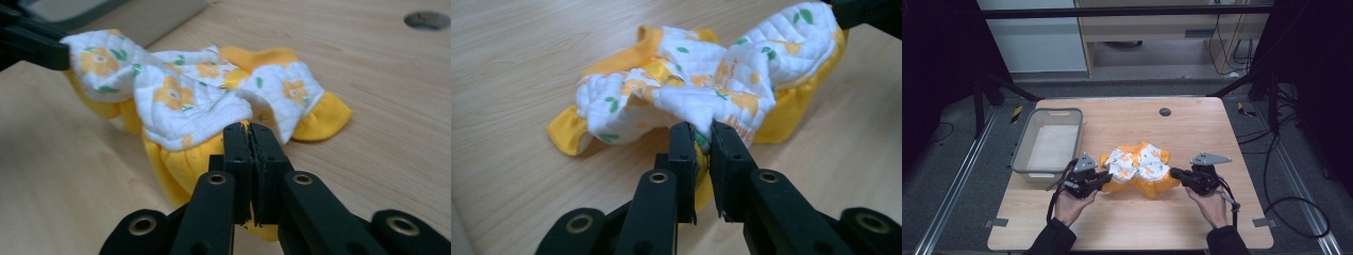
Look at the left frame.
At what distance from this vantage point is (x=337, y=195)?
180 mm

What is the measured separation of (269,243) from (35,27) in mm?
246

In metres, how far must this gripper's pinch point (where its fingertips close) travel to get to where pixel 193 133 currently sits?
0.037

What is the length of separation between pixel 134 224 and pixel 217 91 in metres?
0.142

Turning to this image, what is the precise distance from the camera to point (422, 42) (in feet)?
0.879

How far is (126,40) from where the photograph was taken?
0.205 meters

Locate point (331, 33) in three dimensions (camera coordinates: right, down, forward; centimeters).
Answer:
(14.5, -12.9, 31.1)

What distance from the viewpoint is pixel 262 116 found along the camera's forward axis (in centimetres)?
18.2

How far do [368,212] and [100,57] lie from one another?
0.236 meters

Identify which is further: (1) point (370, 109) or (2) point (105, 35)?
(1) point (370, 109)

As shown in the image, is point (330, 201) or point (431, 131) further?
point (431, 131)

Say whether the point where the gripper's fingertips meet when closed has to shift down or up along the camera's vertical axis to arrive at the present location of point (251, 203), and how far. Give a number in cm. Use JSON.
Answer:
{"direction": "down", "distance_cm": 2.0}

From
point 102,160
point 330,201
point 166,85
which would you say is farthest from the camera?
point 102,160

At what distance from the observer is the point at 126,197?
0.214 m

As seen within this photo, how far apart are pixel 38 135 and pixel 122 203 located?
0.173 metres

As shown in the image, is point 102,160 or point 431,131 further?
point 102,160

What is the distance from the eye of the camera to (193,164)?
129 mm

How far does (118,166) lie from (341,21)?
346 mm

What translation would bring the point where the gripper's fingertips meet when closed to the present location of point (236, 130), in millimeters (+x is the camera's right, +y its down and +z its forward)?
(-4, -7, -8)

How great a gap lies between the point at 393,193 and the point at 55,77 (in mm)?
469

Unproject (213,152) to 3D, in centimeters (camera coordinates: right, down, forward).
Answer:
(-0.6, 1.4, 12.8)

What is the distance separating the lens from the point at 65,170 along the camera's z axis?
24.7cm

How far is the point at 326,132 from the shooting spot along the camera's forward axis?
0.211 metres

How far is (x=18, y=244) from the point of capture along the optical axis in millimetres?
203

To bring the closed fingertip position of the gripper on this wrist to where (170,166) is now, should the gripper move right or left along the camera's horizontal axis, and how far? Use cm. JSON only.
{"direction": "left", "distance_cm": 4.2}

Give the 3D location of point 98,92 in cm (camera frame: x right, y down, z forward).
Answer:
(-9.5, -2.7, 17.4)

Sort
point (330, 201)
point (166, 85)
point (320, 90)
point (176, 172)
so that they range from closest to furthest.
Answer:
1. point (330, 201)
2. point (176, 172)
3. point (166, 85)
4. point (320, 90)
